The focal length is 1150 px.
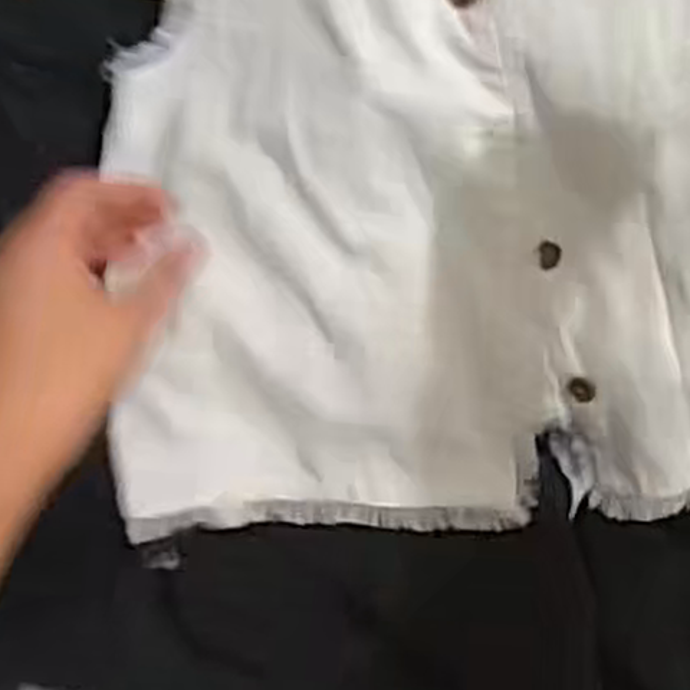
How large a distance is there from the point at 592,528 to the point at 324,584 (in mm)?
170

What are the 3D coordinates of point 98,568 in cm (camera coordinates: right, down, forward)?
(-16.2, 14.6, 81.5)

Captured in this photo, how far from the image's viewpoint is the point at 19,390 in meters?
0.413

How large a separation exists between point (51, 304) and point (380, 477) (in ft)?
1.005

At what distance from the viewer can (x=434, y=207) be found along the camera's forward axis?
639 millimetres

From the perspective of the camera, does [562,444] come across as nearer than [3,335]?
No

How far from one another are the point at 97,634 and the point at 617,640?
0.341 meters

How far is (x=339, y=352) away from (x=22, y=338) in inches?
10.52

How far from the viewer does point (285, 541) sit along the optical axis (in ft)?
2.397

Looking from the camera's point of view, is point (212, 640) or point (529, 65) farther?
point (212, 640)

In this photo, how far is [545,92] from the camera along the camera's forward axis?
1.977ft

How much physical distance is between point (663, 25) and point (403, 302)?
213mm

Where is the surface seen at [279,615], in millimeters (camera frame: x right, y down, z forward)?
(-38, 163, 734)

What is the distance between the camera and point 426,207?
63.8 centimetres

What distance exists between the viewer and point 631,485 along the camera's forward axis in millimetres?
696

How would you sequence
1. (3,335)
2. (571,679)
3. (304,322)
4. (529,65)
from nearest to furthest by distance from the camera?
(3,335) < (529,65) < (304,322) < (571,679)

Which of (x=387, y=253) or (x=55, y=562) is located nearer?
(x=387, y=253)

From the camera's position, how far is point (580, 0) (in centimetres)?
58.2

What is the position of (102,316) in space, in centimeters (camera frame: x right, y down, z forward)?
(-8.8, -1.1, 43.7)

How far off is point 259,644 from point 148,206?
339mm

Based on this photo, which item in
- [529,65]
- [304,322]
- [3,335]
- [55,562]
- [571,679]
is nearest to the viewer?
[3,335]

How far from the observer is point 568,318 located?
2.166 feet

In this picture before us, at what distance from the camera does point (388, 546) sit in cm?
74.0
